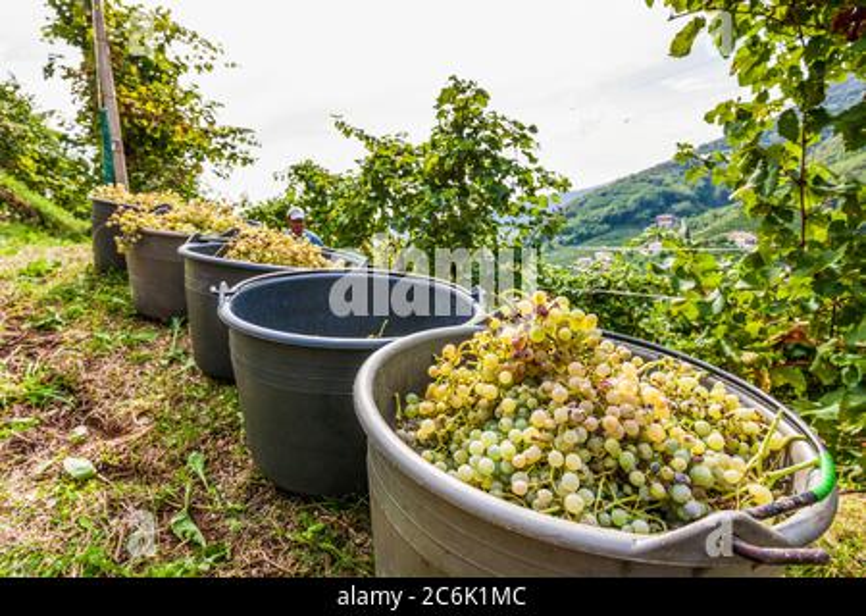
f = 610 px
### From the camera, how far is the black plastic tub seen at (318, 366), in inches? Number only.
40.1

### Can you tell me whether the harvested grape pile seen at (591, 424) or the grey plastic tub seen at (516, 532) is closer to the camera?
grey plastic tub

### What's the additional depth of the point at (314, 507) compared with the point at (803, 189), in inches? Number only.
12.3

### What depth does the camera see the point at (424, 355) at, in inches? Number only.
34.8

